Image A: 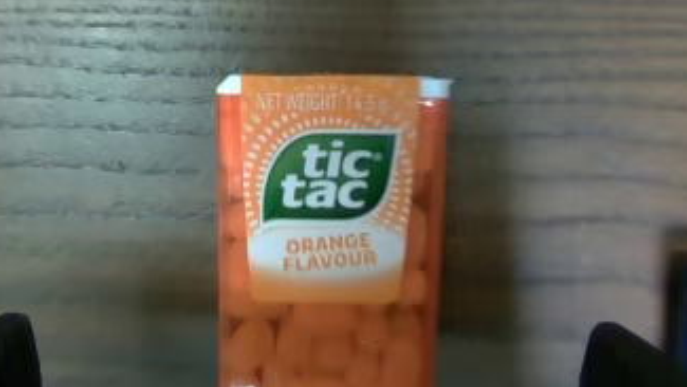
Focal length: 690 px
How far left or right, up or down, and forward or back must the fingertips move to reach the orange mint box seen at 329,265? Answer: 0.4 cm to the right, 1.2 cm up and 0.7 cm forward
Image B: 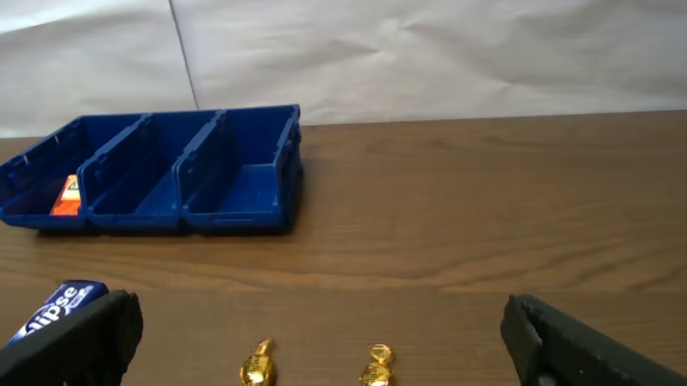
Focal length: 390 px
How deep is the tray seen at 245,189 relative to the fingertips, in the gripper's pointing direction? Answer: 32.7 cm
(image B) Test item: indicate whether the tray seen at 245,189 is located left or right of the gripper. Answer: Left
